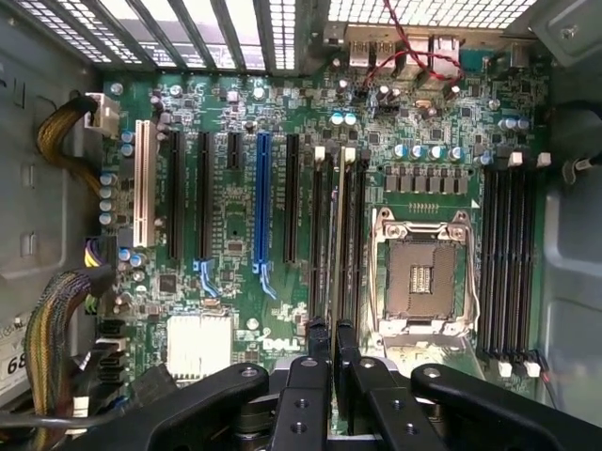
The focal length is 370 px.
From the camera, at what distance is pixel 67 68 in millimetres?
230

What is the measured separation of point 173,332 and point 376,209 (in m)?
0.166

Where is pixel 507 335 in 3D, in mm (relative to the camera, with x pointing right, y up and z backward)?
(151, -77, -267)

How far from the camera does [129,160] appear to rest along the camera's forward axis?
25.6 centimetres

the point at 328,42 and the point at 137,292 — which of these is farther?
the point at 137,292

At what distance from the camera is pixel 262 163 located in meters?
0.255

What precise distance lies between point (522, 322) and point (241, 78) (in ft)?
0.881

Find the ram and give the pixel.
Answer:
(333,236)

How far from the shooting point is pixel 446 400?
9.5cm

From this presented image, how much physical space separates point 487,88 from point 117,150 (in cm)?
27.0

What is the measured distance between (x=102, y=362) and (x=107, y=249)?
81 millimetres

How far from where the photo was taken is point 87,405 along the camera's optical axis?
0.715 feet

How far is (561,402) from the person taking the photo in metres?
0.250

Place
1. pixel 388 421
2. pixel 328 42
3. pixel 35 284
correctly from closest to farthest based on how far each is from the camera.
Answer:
pixel 388 421, pixel 35 284, pixel 328 42

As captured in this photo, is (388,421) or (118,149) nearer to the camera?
(388,421)

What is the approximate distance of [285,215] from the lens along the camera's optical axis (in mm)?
261

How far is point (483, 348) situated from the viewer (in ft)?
0.877

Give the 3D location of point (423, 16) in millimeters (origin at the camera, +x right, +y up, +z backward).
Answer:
(72, 125, -215)
